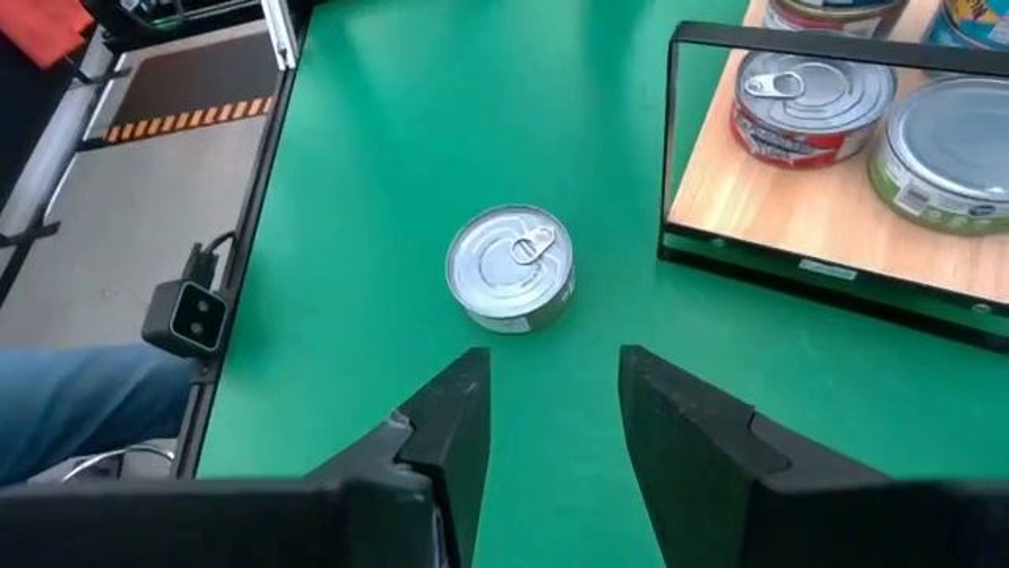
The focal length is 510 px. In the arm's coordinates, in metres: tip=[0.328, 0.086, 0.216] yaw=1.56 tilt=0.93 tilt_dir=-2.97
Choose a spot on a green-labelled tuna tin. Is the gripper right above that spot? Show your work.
Green-labelled tuna tin: at (940, 160)
Spot straight below the gripper: (615, 508)
Gap right in the picture ≈ 0.184 m
Gap up in the picture ≈ 0.147 m
Picture right, in the arm's axes = (cos(yaw), sin(yaw)) = (cos(1.56), sin(1.56)) = (0.011, 1.000)
Picture up, in the arm's axes = (-sin(yaw), cos(yaw)) = (-1.000, 0.011)
Move = gap right × picture right + gap up × picture up = 0.184 × (0.011, 1.000) + 0.147 × (-1.000, 0.011) = (-0.145, 0.186) m
New position = tip + move = (0.328, 0.086) + (-0.145, 0.186) = (0.183, 0.272) m
Length of the move = √((-0.145)² + 0.186²) = 0.236 m
Lined up (within 0.02 m)? 0.236 ≥ 0.02, so no
